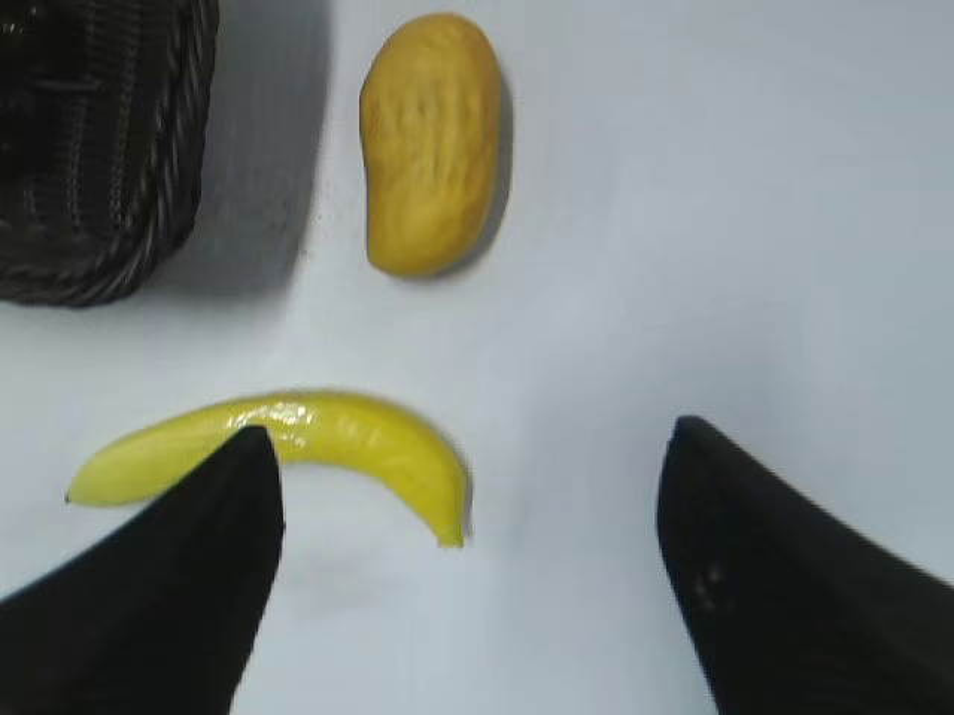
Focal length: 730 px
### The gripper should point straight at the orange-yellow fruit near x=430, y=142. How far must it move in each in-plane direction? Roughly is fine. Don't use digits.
Left: one centimetre / up: two centimetres.

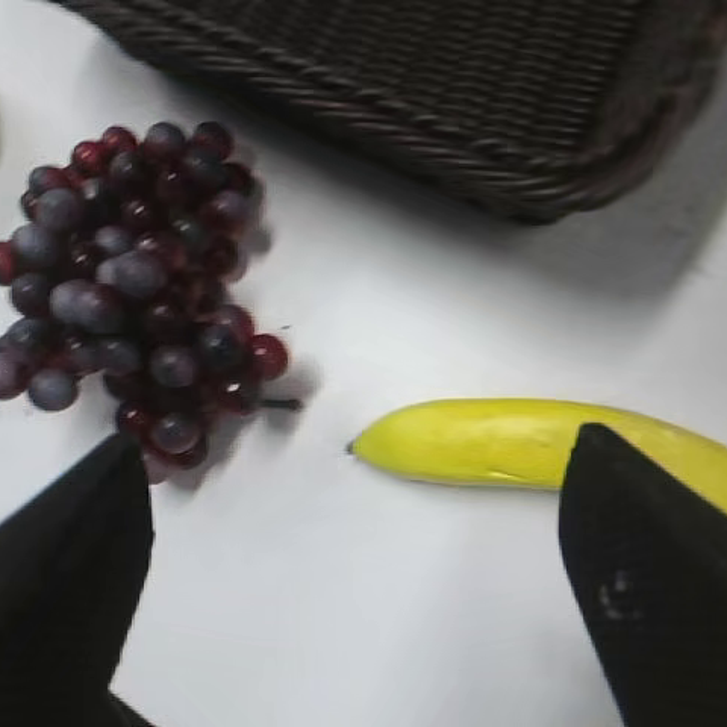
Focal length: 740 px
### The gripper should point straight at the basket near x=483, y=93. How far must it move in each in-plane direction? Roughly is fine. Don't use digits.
Right: six centimetres / up: four centimetres.

